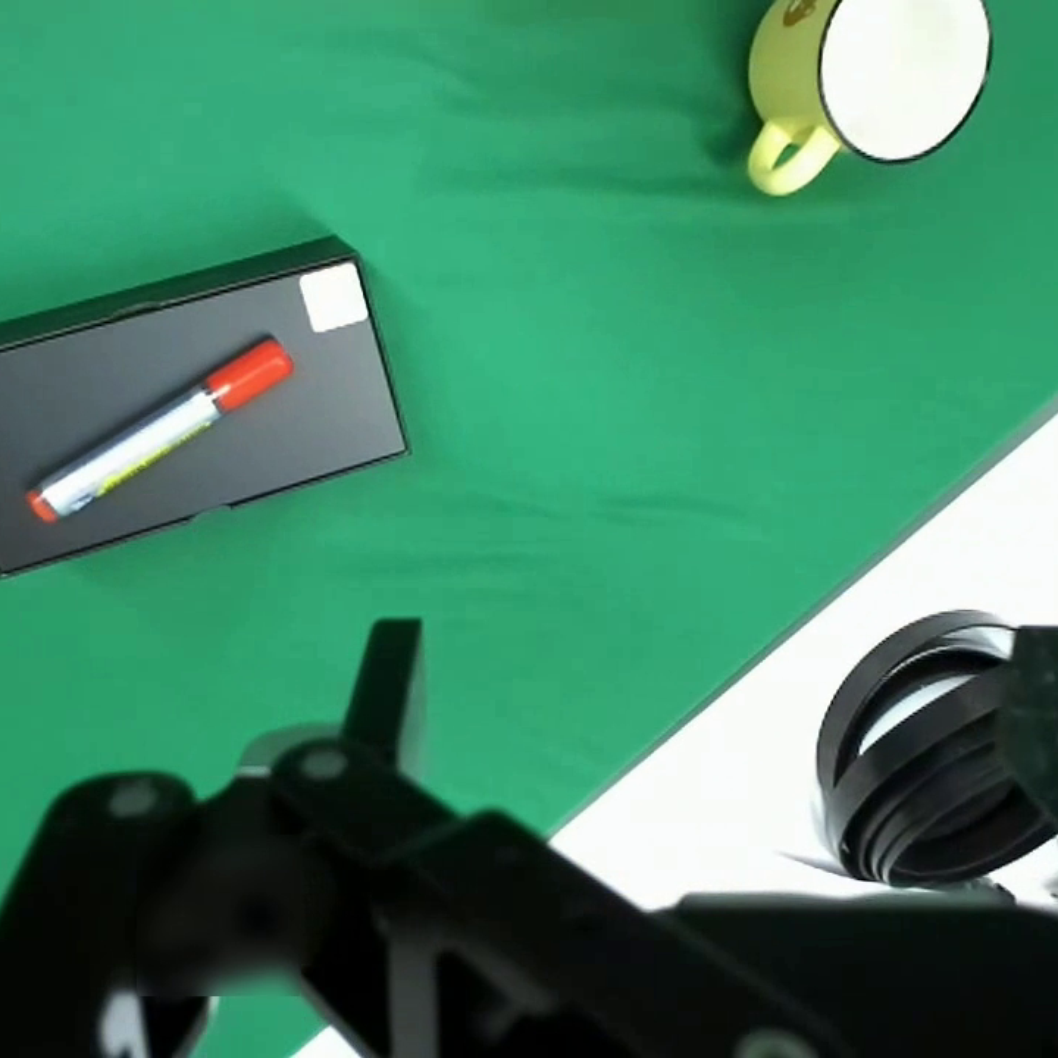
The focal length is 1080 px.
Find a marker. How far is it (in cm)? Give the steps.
Position in the image: (254, 372)
Endpoints: (33, 512), (285, 353)
Span in the image = sqrt((285 - 33)^2 + (512 - 353)^2) = 298 px
Real span ≈ 13.1 cm
Depth = focal length * real span / span in the image = 1080 * 13.1 / 298 = 47.5 cm
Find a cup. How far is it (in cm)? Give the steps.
Position in the image: (869, 68)
Endpoints: (753, 97), (977, 97)
Span in the image = 977 - 753 = 224 px
Real span ≈ 11.2 cm
Depth = focal length * real span / span in the image = 1080 * 11.2 / 224 = 54.0 cm
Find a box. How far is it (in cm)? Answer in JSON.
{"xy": [38, 384], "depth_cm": 47.3}
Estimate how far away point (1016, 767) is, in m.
0.157
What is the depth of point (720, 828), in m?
0.786
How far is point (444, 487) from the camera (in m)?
0.627
